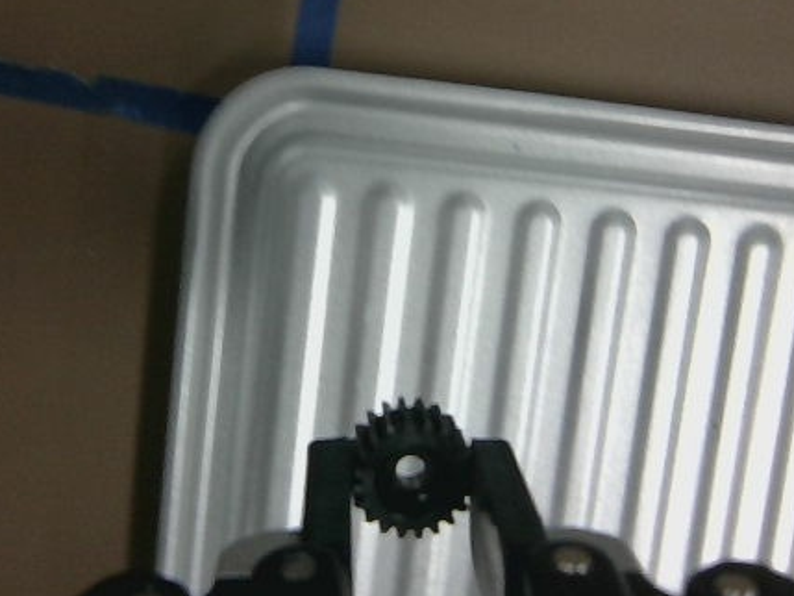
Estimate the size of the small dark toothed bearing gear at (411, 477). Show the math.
Actual size ≈ 2.2 cm
Endpoints: (410, 532), (414, 404)
Size in pixels = √((414 − 410)² + (532 − 404)²) = 128 px
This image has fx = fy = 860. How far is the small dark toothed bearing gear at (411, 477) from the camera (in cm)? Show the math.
Distance = focal length × actual size ÷ size in pixels = 860 × 2.2 ÷ 128 = 14.8 cm
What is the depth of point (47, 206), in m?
0.217
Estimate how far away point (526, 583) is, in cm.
11.0
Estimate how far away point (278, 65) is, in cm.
21.7
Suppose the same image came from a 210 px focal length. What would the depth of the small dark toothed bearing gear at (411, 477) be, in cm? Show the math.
Distance = focal length × actual size ÷ size in pixels = 210 × 2.2 ÷ 128 = 3.6 cm
